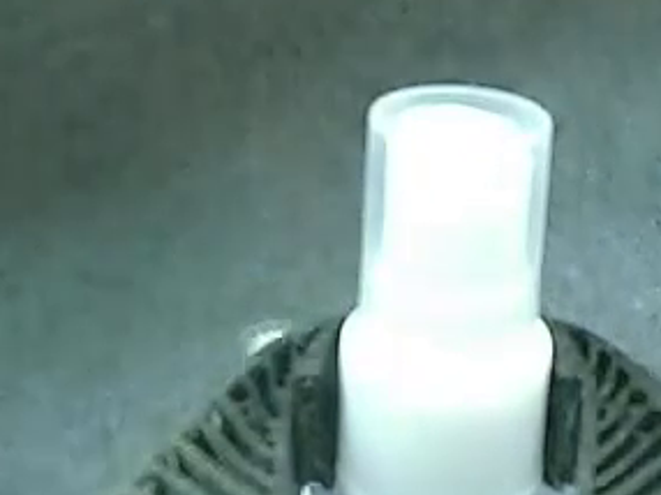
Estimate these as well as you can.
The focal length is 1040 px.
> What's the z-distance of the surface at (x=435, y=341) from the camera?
around 11.2 cm
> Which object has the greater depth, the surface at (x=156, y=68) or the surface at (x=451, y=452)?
the surface at (x=156, y=68)
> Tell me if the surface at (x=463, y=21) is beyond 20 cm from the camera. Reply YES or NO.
YES
